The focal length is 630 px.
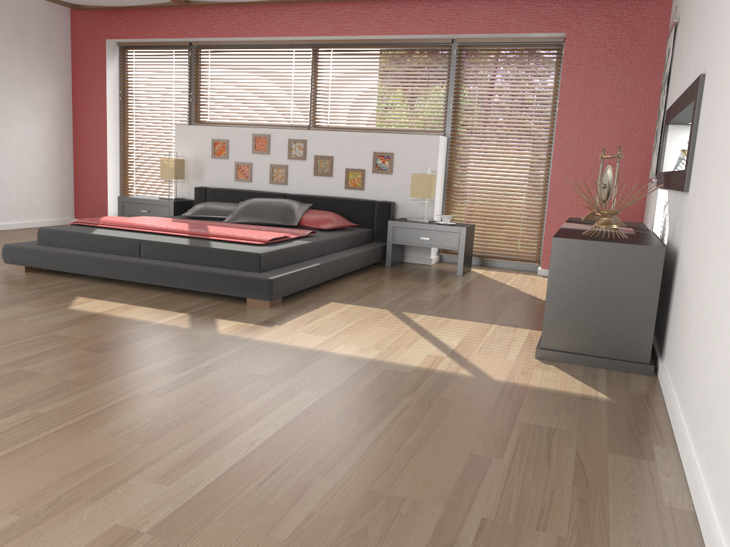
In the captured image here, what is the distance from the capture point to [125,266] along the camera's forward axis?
164 inches

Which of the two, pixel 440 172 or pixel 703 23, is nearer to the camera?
pixel 703 23

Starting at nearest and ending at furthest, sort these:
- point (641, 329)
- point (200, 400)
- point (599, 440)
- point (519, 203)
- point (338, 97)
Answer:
point (599, 440) < point (200, 400) < point (641, 329) < point (519, 203) < point (338, 97)

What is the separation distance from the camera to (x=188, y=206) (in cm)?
660

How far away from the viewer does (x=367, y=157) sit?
605cm

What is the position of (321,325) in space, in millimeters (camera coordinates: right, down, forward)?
(-244, 292, 3519)

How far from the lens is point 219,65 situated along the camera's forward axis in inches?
266

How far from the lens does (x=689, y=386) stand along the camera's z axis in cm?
221

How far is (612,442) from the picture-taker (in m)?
2.19

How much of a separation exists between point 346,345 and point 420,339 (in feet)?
1.42

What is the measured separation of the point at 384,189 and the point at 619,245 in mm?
3308

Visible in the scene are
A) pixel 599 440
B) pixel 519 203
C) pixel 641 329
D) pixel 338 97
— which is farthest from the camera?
pixel 338 97

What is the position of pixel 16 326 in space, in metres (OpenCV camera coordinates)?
(-1.74, 0.27, 3.16)

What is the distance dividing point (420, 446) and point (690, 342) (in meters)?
1.08

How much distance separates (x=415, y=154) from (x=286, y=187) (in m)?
1.39

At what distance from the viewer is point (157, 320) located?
11.2ft

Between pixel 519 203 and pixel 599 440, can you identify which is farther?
pixel 519 203

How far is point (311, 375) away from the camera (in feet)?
8.82

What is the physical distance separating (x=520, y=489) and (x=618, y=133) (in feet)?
14.1

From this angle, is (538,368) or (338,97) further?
(338,97)

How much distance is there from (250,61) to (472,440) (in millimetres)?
5528

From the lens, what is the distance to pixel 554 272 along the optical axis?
3066 millimetres

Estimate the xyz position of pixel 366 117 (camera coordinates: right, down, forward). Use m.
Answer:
(0.01, -1.55, 6.27)
